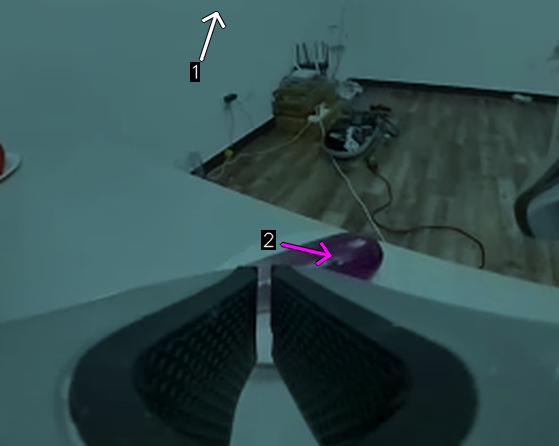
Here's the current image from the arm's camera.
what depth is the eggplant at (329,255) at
0.27m

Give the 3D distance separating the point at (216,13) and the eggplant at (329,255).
1.77m

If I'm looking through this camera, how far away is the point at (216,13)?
1.53m

